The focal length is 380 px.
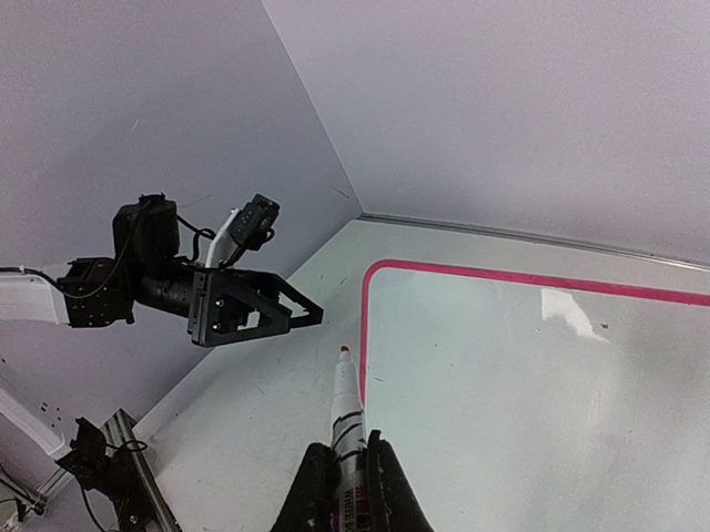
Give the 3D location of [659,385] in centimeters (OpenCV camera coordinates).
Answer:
(17.8, 6.8, 16.0)

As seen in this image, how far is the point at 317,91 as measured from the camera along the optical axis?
790 millimetres

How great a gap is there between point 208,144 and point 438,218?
501 mm

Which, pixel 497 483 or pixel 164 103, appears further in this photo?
pixel 164 103

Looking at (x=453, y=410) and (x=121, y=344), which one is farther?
(x=121, y=344)

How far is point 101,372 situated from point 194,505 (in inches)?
13.32

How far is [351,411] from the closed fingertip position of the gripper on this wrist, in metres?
0.014

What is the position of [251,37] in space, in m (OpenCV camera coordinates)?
(-0.204, -0.491, 0.701)

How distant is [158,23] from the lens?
0.571 meters

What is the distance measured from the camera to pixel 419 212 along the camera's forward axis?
836 mm

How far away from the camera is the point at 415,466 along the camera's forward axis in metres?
0.267

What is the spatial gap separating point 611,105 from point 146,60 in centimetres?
77.2

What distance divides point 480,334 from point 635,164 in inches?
16.32

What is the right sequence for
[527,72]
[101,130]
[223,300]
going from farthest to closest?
1. [101,130]
2. [527,72]
3. [223,300]

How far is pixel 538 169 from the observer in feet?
1.812

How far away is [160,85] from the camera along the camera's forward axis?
0.608 metres

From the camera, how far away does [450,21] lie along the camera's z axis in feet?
1.568

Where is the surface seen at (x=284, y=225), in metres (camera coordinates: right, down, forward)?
(-0.139, -0.092, 0.845)

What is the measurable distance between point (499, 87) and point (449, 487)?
1.741 feet

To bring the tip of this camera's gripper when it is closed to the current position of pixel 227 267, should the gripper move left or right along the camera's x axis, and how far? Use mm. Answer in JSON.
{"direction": "left", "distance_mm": 119}

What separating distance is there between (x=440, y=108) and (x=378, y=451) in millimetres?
633

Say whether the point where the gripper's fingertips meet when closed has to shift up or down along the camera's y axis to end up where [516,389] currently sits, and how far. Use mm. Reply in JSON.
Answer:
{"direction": "down", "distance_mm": 28}

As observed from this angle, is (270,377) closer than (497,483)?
No

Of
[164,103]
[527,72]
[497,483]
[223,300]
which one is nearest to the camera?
[497,483]

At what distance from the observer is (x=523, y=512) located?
21.3cm

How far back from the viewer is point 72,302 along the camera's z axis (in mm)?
330

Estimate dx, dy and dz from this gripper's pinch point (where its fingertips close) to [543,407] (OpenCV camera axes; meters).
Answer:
(0.122, 0.038, 0.115)
